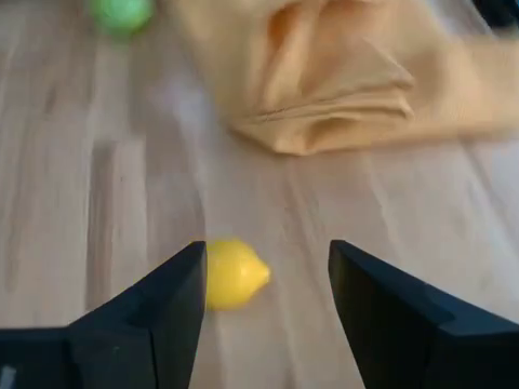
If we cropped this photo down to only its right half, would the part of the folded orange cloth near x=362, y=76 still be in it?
Yes.

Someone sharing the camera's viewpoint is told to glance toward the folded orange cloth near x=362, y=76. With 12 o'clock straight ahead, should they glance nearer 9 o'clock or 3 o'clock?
3 o'clock.

